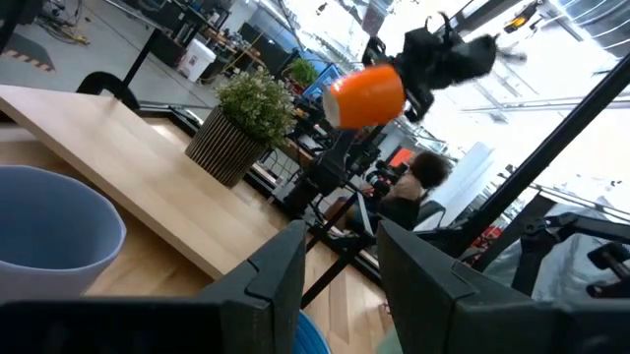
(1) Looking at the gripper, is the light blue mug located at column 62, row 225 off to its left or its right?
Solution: left
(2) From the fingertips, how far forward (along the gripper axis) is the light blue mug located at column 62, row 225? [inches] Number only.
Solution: 3.7
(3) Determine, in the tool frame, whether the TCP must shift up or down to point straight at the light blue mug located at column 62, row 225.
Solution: down
